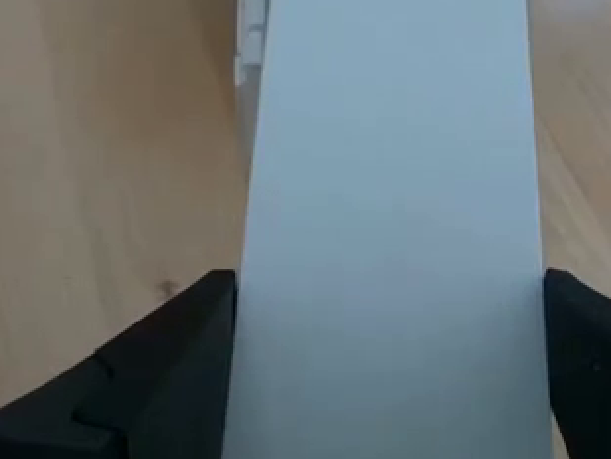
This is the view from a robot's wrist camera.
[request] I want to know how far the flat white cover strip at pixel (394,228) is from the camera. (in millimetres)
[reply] I'd say 112 millimeters.
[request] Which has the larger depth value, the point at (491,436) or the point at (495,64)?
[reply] The point at (495,64) is the more distant one.
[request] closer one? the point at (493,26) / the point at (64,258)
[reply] The point at (493,26) is closer to the camera.
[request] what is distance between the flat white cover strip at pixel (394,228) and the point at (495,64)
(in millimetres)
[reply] They're about 39 millimeters apart.
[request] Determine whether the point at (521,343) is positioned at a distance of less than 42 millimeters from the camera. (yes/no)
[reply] No
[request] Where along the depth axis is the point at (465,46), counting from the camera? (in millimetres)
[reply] Roughly 124 millimeters from the viewpoint.
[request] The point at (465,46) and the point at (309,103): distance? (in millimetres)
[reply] Around 33 millimeters, point to point.
